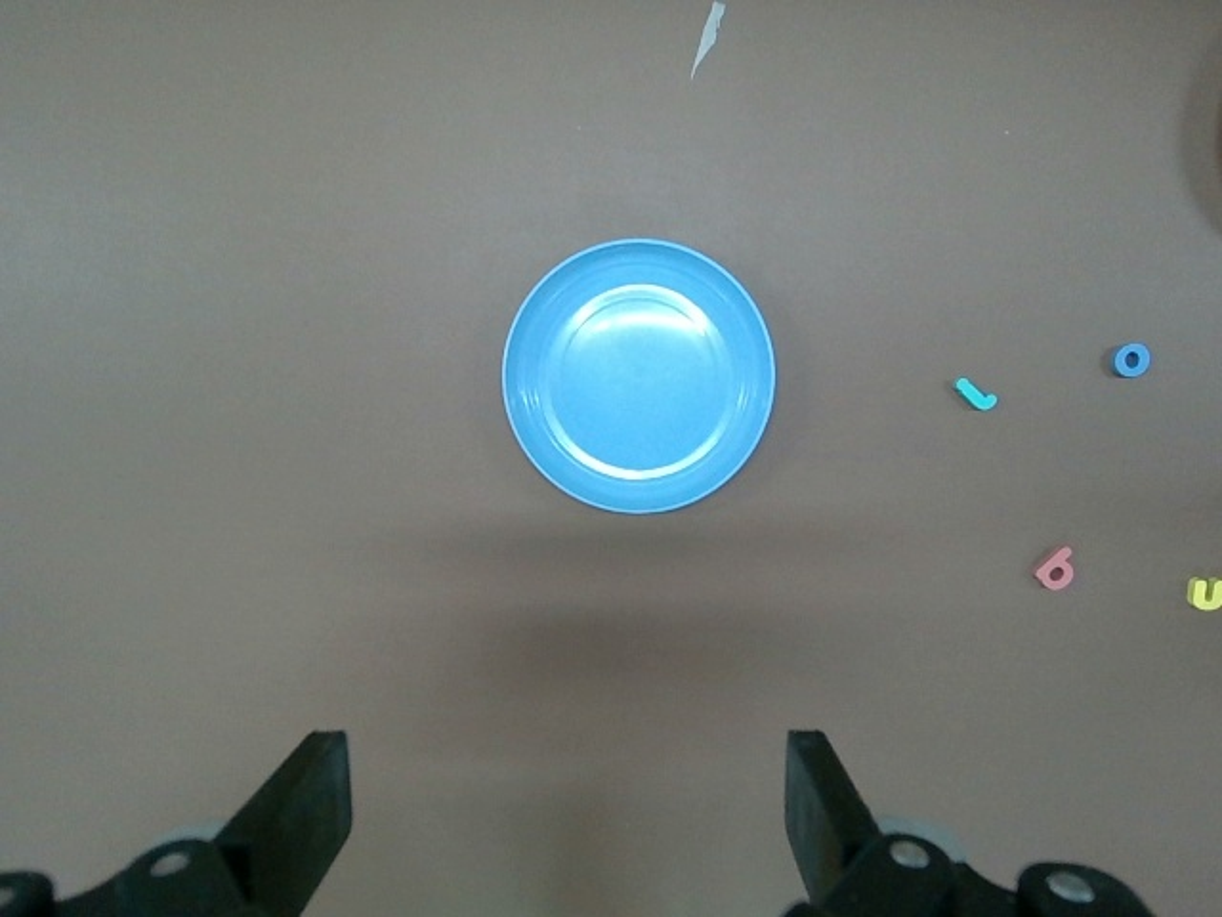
Along the camera's viewing axis, the blue plate at <638, 381> is 0.553m out.
The physical width of the blue plate at <638, 381> comes out to 0.196m.
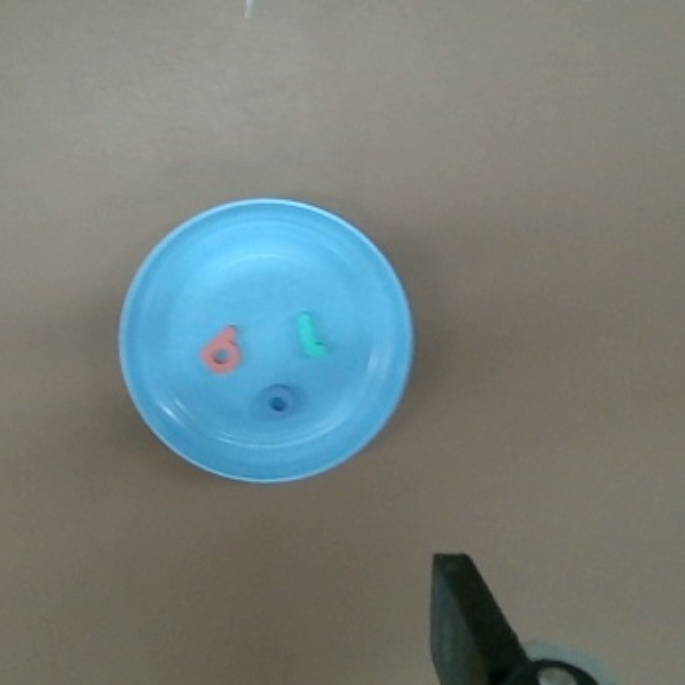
Along the camera's viewing axis, the blue plate at <267, 325> is 0.532m out.
